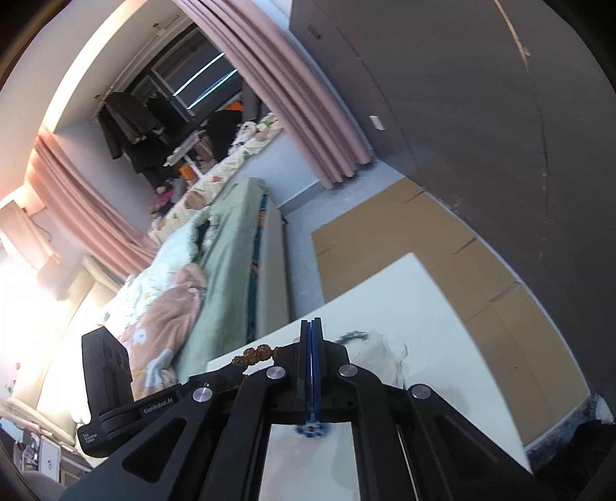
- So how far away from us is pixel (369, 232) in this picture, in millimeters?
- It's about 1158 millimeters away.
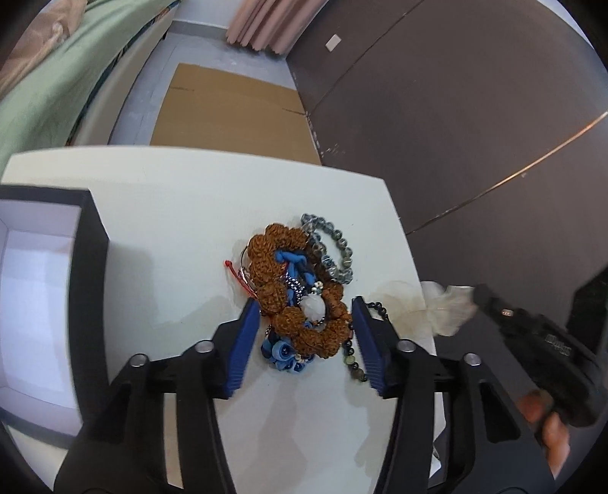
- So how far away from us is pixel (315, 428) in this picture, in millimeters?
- It's about 140 millimeters away.
